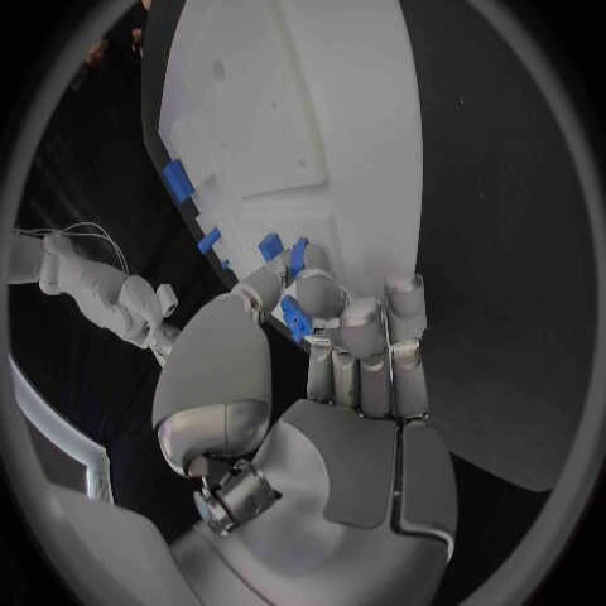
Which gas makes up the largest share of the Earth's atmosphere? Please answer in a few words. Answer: Nitrogen gas
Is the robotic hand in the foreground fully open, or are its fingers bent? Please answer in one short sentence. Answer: The hand is partly closed, with its fingers bent.
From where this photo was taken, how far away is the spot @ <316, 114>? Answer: 0.078 metres
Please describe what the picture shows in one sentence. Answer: A grey robotic hand reaches over a pale surface with several small blue pieces near its edge, while another robotic arm is visible on the left against a dark background.
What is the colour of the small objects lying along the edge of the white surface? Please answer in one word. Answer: Blue
